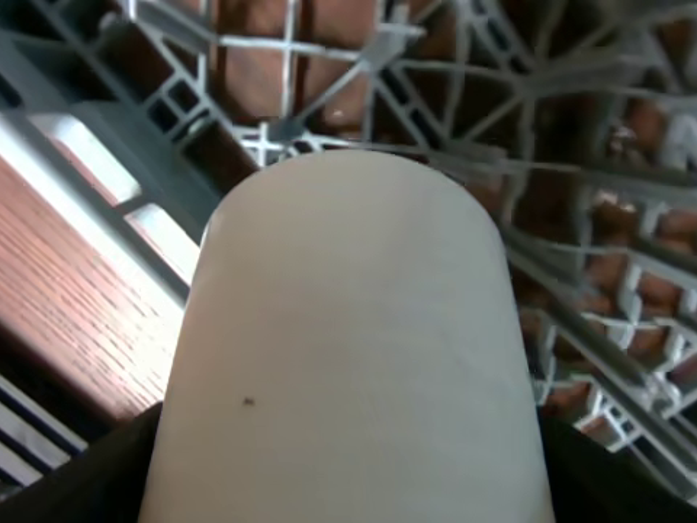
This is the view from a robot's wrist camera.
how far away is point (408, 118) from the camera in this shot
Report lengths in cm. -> Roughly 21.7 centimetres.
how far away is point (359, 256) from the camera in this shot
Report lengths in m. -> Roughly 0.076 metres.
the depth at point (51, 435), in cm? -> Roughly 25.4 centimetres.
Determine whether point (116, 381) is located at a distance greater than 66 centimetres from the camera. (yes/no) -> No.
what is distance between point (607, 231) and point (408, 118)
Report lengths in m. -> Roughly 0.125 metres.
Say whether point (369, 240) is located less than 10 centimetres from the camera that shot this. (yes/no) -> Yes.
